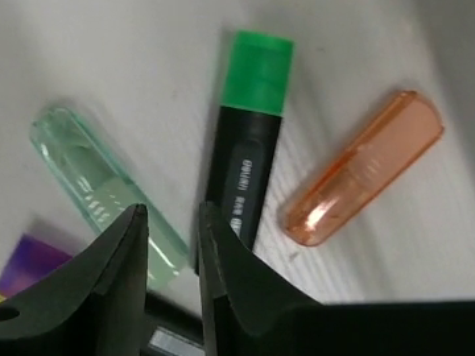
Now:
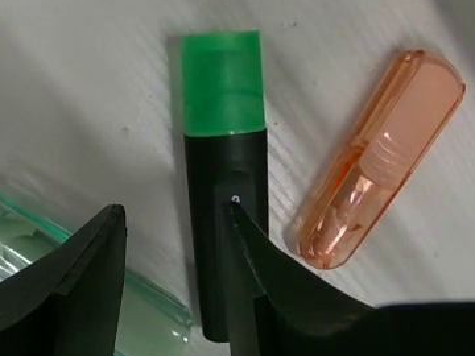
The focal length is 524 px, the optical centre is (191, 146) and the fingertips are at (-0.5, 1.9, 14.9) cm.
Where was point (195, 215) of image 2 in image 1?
[213, 167]
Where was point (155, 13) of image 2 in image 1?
[220, 12]
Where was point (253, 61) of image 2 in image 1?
[285, 62]
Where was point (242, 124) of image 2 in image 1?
[264, 106]
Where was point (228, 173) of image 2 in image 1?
[246, 140]
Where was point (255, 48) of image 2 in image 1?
[288, 53]
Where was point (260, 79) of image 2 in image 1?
[286, 79]
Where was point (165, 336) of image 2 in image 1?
[163, 261]
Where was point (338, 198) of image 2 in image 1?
[325, 189]
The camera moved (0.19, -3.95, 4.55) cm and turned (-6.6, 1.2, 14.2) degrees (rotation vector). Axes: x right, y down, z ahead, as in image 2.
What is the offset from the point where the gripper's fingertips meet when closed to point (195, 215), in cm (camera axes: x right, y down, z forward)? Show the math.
Same point in image 1: (213, 167)
Lens distortion: small
With the camera's turn undone = (213, 167) rotated by (6.6, -1.2, -14.2) degrees = (199, 102)
Parallax in y = 102 − 215 = -113 px
Pixels from centre = 102 − 146 = -44 px
Depth = (focal length × move down − pixels from centre × move ahead) ÷ parallax = (524 × (-3.95) − (-44) × 4.55) ÷ (-113) = (-2069.8 − (-200.2)) ÷ (-113) = -1869.6 ÷ (-113) = 16.5 cm
Right of the camera = (x − centre x) × depth ÷ focal length = (195 − 191) × 16.5 ÷ 524 = 0.1 cm
Down from the camera = (y − centre y) × depth ÷ focal length = (215 − 146) × 16.5 ÷ 524 = 2.2 cm
From the fingertips = (right, down, depth) − fingertips = (0.1, 2.2, 16.5) − (-0.5, 1.9, 14.9) = (0.6, 0.3, 1.6) cm
Is that point where the fingertips would close? maybe
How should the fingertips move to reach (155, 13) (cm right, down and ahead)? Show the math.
Same point in image 1: (220, 12)
Lens distortion: small
With the camera's turn undone = (220, 12) rotated by (6.6, -1.2, -14.2) degrees = (167, -56)
Parallax in y = -56 − 13 = -69 px
Pixels from centre = -56 − 146 = -202 px
Depth = (focal length × move down − pixels from centre × move ahead) ÷ parallax = (524 × (-3.95) − (-202) × 4.55) ÷ (-69) = (-2069.8 − (-919.1)) ÷ (-69) = -1150.7 ÷ (-69) = 16.7 cm
Right of the camera = (x − centre x) × depth ÷ focal length = (155 − 191) × 16.7 ÷ 524 = -1.1 cm
Down from the camera = (y − centre y) × depth ÷ focal length = (13 − 146) × 16.7 ÷ 524 = -4.2 cm
From the fingertips = (right, down, depth) − fingertips = (-1.1, -4.2, 16.7) − (-0.5, 1.9, 14.9) = (-0.6, -6.1, 1.8) cm
Is that point where the fingertips would close? no
